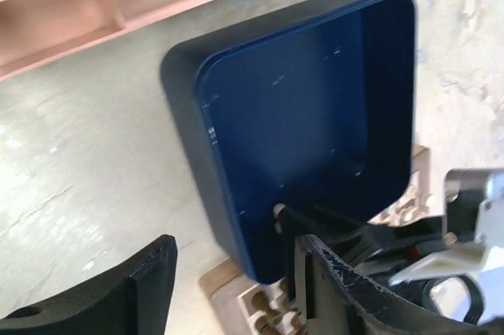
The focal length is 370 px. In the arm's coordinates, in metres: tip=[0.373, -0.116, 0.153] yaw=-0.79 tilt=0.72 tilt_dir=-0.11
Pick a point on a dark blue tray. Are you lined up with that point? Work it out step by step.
Dark blue tray: at (288, 85)
Spot straight below the gripper: (130, 148)
Offset right in the image ≈ 0.130 m
Offset up in the image ≈ 0.033 m
Image right, in the arm's axes = (cos(yaw), sin(yaw)) = (cos(-0.79), sin(-0.79)) = (0.704, -0.710)
Image up, in the arm's axes = (-sin(yaw), cos(yaw)) = (0.710, 0.704)
Move = offset right × image right + offset up × image up = 0.130 × (0.704, -0.710) + 0.033 × (0.710, 0.704) = (0.115, -0.069) m
New position = tip + move = (0.373, -0.116) + (0.115, -0.069) = (0.488, -0.185) m
Length of the move = √(0.115² + (-0.069)²) = 0.134 m
Lined up (within 0.02 m)? 0.134 ≥ 0.02, so no
